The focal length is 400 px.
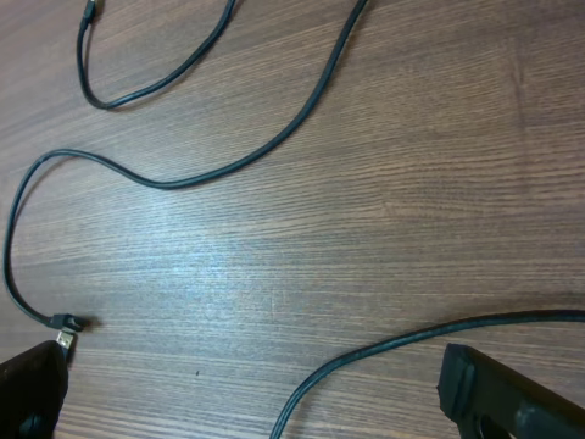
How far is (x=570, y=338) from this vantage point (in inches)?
8.03

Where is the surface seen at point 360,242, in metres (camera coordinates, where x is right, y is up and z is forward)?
(0.041, -0.014, 0.250)

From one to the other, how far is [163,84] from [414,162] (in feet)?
0.725

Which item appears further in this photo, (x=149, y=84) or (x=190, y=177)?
(x=149, y=84)

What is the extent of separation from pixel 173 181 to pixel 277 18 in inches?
5.90

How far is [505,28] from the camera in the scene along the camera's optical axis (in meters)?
0.239

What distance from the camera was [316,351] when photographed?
0.249 meters

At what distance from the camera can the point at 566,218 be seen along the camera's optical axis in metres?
0.213

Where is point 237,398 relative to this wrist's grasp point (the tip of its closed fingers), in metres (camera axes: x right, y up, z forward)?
(-0.029, -0.086, 0.169)

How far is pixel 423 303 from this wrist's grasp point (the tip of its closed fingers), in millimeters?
160

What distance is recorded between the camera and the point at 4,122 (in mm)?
425

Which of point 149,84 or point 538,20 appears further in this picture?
point 149,84

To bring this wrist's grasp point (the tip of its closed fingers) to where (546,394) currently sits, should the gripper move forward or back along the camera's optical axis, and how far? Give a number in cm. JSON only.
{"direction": "back", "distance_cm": 2.1}

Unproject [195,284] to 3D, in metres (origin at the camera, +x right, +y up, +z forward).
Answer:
(-0.073, -0.049, 0.291)

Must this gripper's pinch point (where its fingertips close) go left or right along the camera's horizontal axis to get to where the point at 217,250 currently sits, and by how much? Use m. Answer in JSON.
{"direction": "left", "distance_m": 0.047}

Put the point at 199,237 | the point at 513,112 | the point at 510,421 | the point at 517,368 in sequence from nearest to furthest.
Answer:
1. the point at 510,421
2. the point at 517,368
3. the point at 513,112
4. the point at 199,237

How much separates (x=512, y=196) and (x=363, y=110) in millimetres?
102

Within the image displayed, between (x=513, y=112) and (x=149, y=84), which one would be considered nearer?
(x=513, y=112)

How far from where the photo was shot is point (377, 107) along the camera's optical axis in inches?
10.26

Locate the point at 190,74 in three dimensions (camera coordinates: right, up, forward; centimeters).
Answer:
(-8.6, 12.2, 32.7)

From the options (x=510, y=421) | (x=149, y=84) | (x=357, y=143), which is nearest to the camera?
(x=510, y=421)

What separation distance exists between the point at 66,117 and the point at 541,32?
1.309 feet

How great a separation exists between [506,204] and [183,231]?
0.711ft

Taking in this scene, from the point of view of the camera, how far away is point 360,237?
251mm

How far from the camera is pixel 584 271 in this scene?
0.678 feet

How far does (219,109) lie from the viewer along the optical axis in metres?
0.309

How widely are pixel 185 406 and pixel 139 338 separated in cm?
6.5
